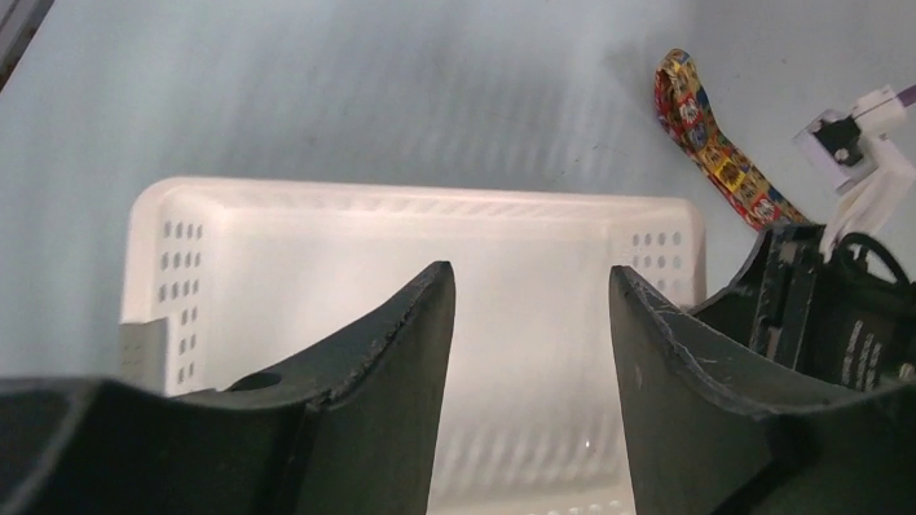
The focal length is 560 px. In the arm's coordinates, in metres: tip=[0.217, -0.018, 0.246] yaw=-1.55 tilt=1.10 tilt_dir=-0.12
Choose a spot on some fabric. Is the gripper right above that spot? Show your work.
Fabric: pixel (686, 117)
Where the gripper would land: (434, 303)
Gap right in the picture ≈ 0.186 m
Gap up in the picture ≈ 0.143 m
Picture right, in the arm's axes = (cos(yaw), sin(yaw)) = (cos(-1.55), sin(-1.55)) = (0.021, -1.000)
Picture up, in the arm's axes = (-sin(yaw), cos(yaw)) = (1.000, 0.021)
Move = gap right × picture right + gap up × picture up = 0.186 × (0.021, -1.000) + 0.143 × (1.000, 0.021) = (0.147, -0.183) m
New position = tip + move = (0.217, -0.018) + (0.147, -0.183) = (0.364, -0.201) m
Distance to move = √(0.147² + (-0.183)²) = 0.235 m
Lined up (within 0.02 m)? 0.235 ≥ 0.02, so no
